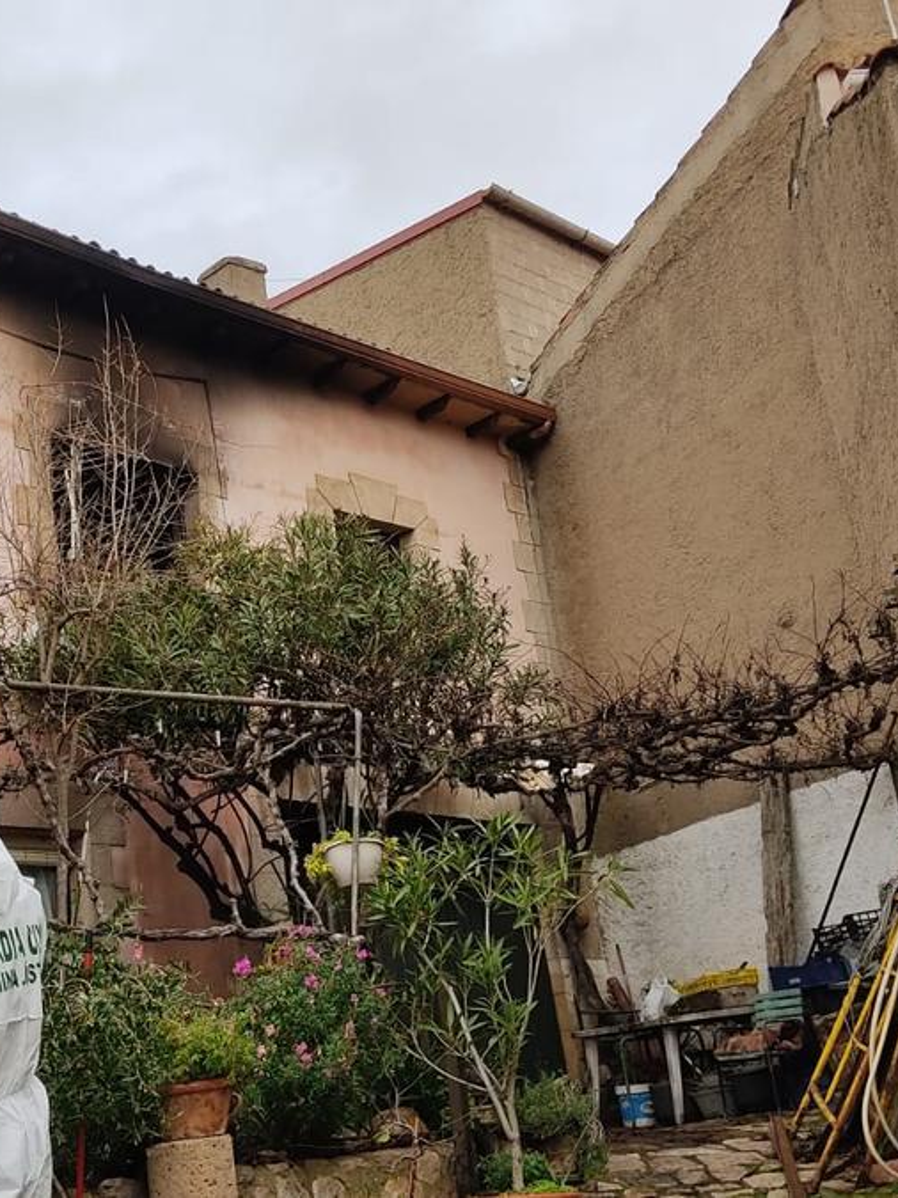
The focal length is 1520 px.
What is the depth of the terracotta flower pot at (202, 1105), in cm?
580.1
